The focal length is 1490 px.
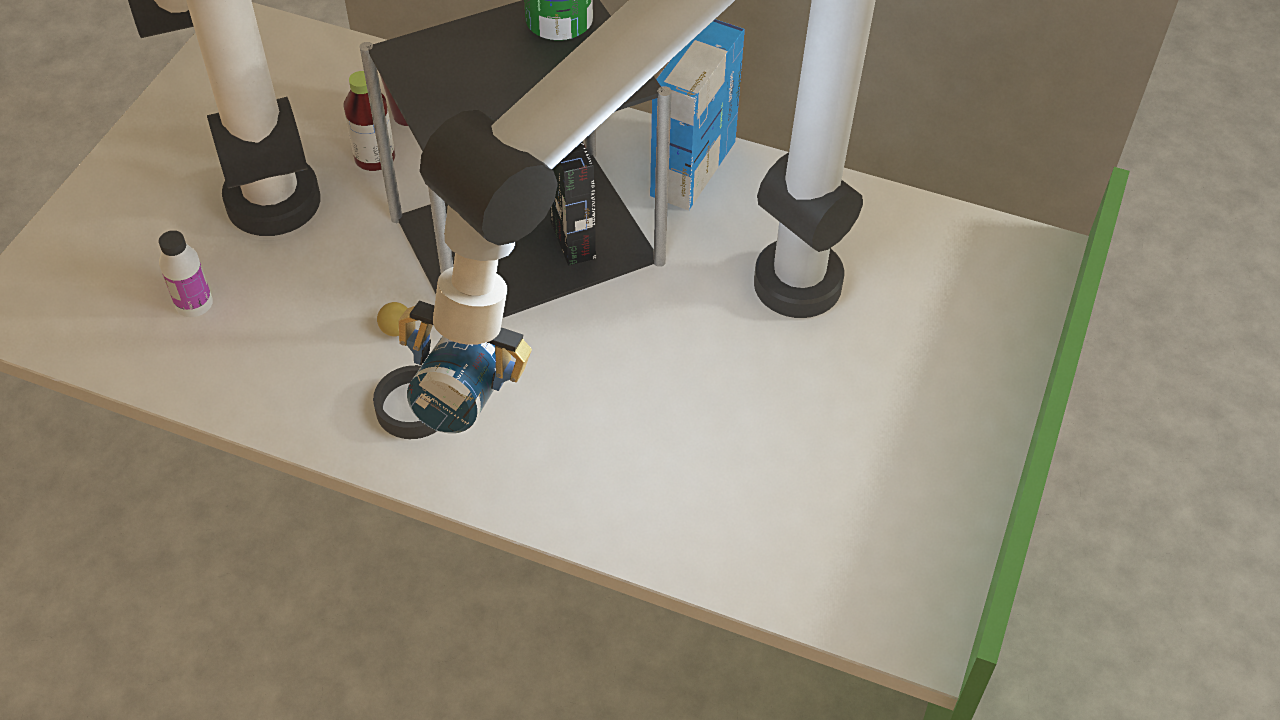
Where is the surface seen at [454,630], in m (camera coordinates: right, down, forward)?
(-0.312, 0.455, 2.499)

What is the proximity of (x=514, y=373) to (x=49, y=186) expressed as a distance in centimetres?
203.1

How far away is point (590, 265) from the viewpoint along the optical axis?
192.1 centimetres

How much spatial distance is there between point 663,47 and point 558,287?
595 millimetres

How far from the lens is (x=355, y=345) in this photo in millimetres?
1846

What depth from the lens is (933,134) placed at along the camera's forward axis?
235.5cm

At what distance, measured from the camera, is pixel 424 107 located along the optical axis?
1.679 meters

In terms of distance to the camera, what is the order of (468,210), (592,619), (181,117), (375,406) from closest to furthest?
(468,210), (375,406), (181,117), (592,619)

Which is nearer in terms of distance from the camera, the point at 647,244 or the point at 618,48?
the point at 618,48

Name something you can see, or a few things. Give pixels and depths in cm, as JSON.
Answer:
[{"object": "ball", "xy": [390, 318], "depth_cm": 182.4}]

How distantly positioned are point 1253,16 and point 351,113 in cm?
242.3

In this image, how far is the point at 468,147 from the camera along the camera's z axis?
1.321 m

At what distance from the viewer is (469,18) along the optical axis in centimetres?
177.3

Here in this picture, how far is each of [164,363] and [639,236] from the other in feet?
2.034

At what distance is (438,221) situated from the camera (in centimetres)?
168.2

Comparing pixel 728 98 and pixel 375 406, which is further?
pixel 728 98

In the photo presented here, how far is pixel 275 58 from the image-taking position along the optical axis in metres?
2.167

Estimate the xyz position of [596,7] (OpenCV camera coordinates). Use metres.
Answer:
(-0.052, -0.424, 1.787)
